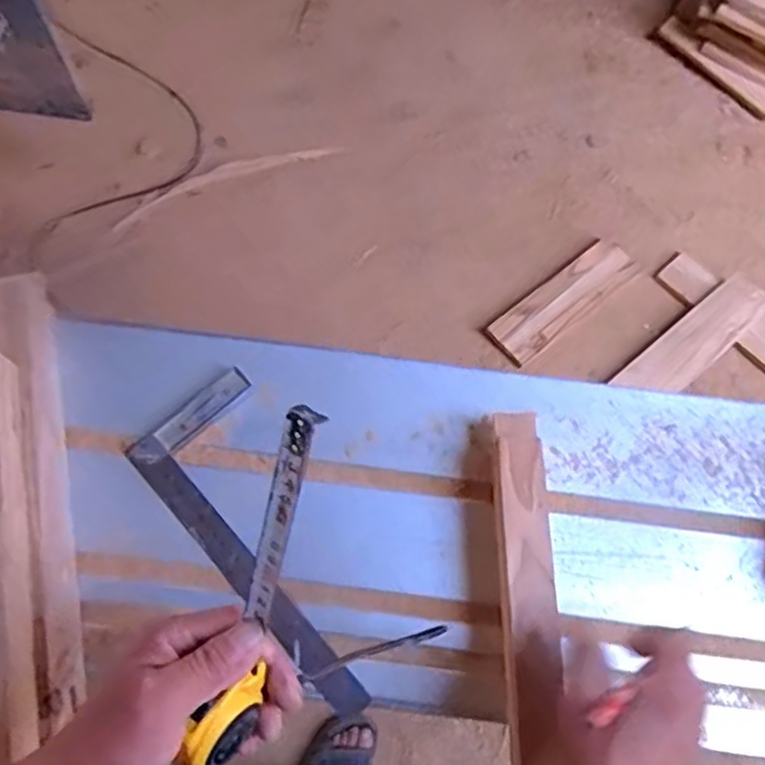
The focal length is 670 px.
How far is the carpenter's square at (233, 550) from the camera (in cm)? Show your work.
Edges: (147, 433), (367, 706)
Actual size ≈ 30.5 cm
Size in pixels = √((367 − 147)² + (706 − 433)²) = 351 px
Distance from the camera = focal length × actual size ÷ size in pixels = 670 × 30.5 ÷ 351 = 58.2 cm
